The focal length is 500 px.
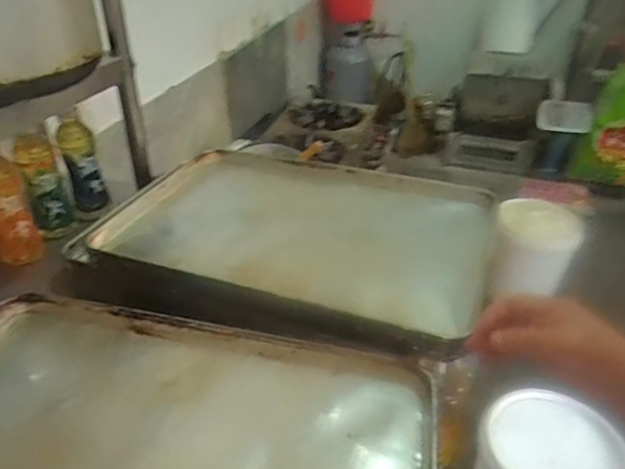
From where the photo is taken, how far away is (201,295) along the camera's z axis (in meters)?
0.716

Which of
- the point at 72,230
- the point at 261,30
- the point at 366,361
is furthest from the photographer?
the point at 261,30

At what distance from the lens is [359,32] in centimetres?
260.1

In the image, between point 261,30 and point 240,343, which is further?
point 261,30

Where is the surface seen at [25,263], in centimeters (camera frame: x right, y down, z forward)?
(-51.1, 5.1, 89.2)

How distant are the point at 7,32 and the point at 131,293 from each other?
15.90 inches

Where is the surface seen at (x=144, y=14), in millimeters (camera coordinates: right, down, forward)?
(-620, -813, 1851)

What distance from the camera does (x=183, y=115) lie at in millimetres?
1651

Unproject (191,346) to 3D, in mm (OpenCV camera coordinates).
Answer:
(-158, 146, 653)

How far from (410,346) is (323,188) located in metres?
0.381

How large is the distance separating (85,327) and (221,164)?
0.464 meters

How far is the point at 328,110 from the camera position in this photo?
7.350 ft

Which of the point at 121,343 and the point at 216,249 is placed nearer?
the point at 121,343

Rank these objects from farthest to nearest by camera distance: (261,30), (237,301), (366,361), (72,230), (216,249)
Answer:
(261,30) > (72,230) > (216,249) > (237,301) > (366,361)

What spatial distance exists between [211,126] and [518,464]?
1.415 m

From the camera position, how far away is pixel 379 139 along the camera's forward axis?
2.264 meters

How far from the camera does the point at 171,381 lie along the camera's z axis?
0.631 metres

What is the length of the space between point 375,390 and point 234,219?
38.0 cm

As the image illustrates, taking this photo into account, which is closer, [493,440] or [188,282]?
[188,282]

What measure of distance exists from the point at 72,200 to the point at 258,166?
0.364m

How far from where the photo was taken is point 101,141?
1.275 m

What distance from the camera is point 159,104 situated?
1.551 meters

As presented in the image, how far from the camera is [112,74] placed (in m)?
0.914
